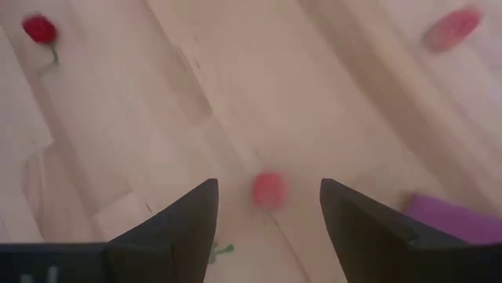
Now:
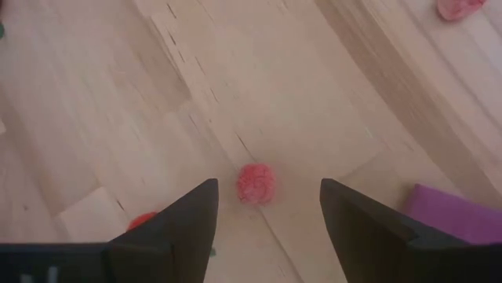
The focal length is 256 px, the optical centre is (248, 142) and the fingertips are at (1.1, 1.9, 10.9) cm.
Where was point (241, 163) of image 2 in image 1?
[256, 171]
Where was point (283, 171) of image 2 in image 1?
[293, 179]
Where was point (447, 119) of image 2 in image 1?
[440, 134]
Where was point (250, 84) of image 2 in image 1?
[263, 101]
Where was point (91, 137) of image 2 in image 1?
[124, 148]
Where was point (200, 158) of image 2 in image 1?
[219, 167]
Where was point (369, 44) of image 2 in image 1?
[367, 68]
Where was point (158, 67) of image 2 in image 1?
[184, 87]
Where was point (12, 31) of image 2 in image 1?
[63, 58]
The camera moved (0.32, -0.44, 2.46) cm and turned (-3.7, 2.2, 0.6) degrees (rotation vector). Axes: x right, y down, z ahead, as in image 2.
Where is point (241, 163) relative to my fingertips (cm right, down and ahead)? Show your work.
In image 1: (256, 171)
Lens distortion: small
Corrected for the turn = (256, 171) rotated by (3.7, -2.2, -0.6) degrees = (246, 154)
Shift in y = 154 − 163 = -9 px, too small to triangulate
Depth by eye ≈ 18.0 cm
Right of the camera = (x − centre x) × depth / focal length = (241 − 248) × 18.0 / 256 = -0.5 cm
Down from the camera = (y − centre y) × depth / focal length = (163 − 142) × 18.0 / 256 = 1.5 cm
Offset = (right, down, depth) − fingertips = (-0.5, 1.5, 18.0) − (1.1, 1.9, 10.9) = (-1.6, -0.4, 7.1) cm
Between the fingers? no
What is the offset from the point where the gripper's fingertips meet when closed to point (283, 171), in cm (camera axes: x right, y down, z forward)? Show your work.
In image 1: (293, 179)
Lens distortion: small
Corrected for the turn = (293, 179) rotated by (3.7, -2.2, -0.6) degrees = (283, 162)
Shift in y = 162 − 171 = -9 px, too small to triangulate
Depth by eye ≈ 17.7 cm
Right of the camera = (x − centre x) × depth / focal length = (283 − 248) × 17.7 / 256 = 2.4 cm
Down from the camera = (y − centre y) × depth / focal length = (171 − 142) × 17.7 / 256 = 2.0 cm
Offset = (right, down, depth) − fingertips = (2.4, 2.0, 17.7) − (1.1, 1.9, 10.9) = (1.3, 0.1, 6.8) cm
Between the fingers? no
